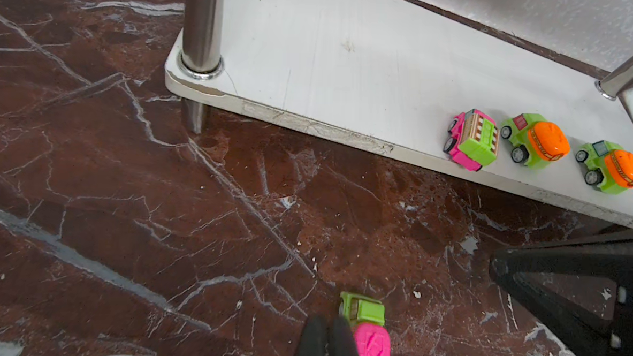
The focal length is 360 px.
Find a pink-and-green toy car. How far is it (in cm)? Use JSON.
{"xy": [470, 146], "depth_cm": 26.4}
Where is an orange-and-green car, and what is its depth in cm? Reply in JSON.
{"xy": [538, 139], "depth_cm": 29.7}
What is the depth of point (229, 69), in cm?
25.8
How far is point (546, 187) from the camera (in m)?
0.31
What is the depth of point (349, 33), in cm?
33.5
